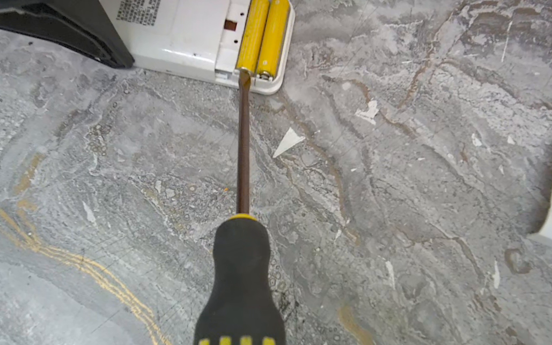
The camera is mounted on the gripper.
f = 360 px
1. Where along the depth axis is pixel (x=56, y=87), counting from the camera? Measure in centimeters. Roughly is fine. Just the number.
19
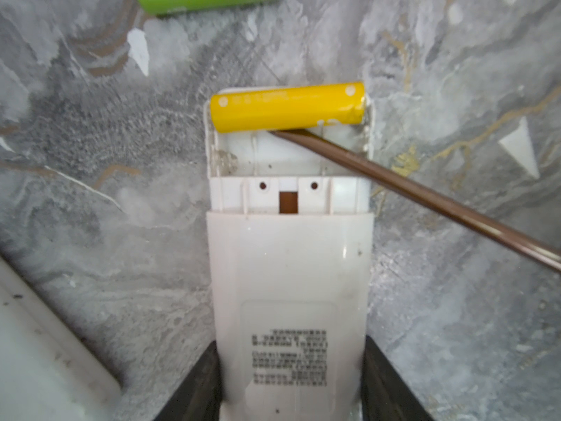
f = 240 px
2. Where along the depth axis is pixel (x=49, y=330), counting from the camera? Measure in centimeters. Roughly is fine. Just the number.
9
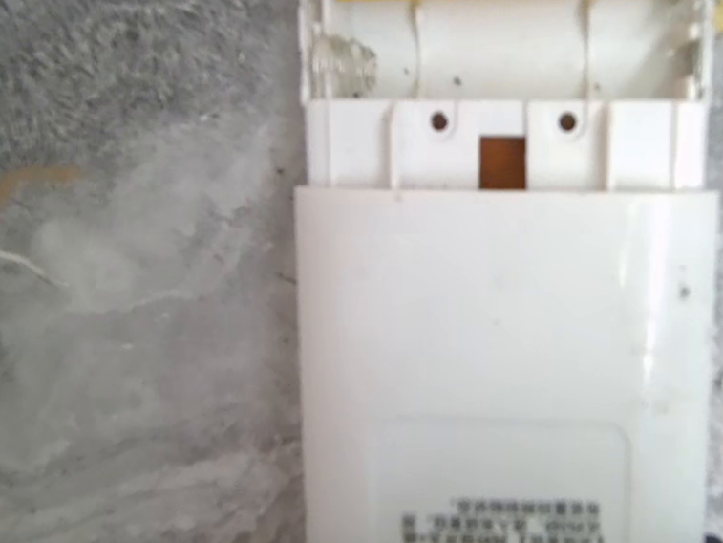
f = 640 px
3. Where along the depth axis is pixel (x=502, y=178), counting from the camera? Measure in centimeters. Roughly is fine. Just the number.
8
